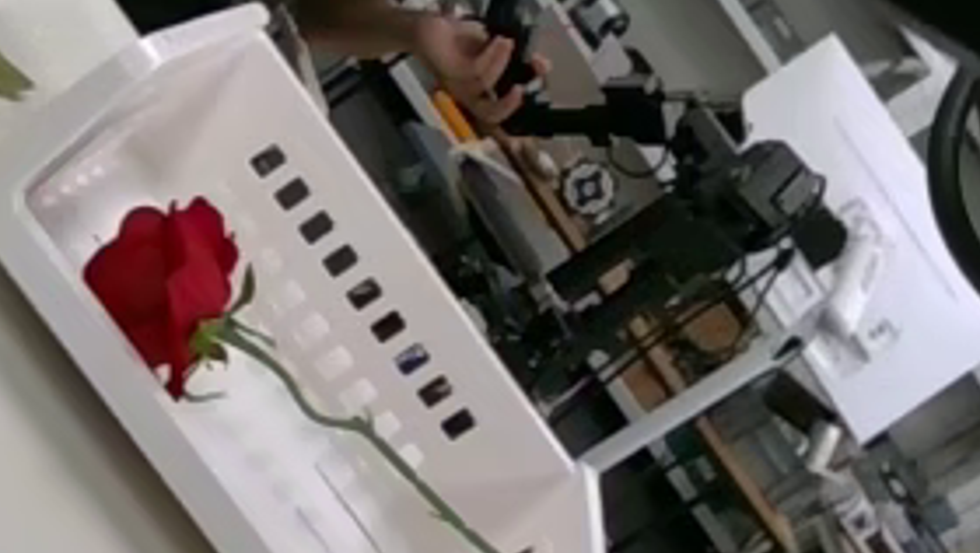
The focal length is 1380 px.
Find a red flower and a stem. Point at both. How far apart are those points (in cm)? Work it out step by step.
Red flower: at (159, 281), depth ≈ 59.6 cm
Stem: at (229, 334), depth ≈ 64.8 cm
Difference in the image plane ≈ 3.9 cm
Depth difference = 64.8 - 59.6 = 5.2 cm
Distance = √(difference in the image plane² + depth difference²) = √(3.9² + 5.2²) = 6.5 cm
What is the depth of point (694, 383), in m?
2.63
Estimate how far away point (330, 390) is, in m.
0.84
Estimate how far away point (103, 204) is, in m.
0.74
